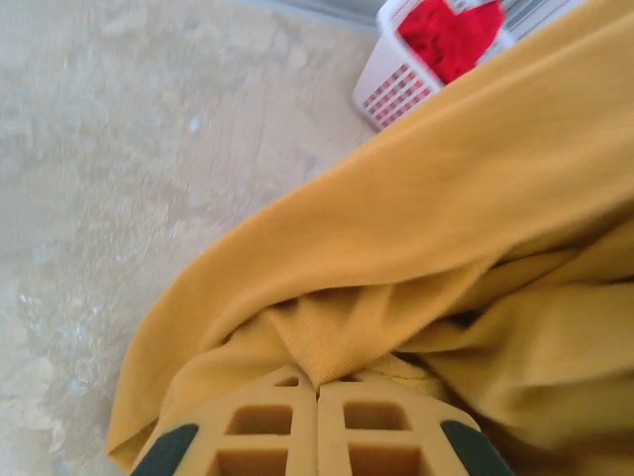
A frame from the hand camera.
1. Could you tell me how far apart point column 28, row 190 and point column 339, row 209 really are?
A) 14.7 centimeters B) 23.8 centimeters
B)
2. Along the viewing direction, how far away is point column 116, row 203?
A) 26.7 centimeters B) 52.9 centimeters
A)
3. I need the actual distance from point column 116, row 203 to point column 372, row 55, not the on-screen one.
A) 16.7 centimeters B) 48.4 centimeters C) 28.4 centimeters D) 82.4 centimeters
C)
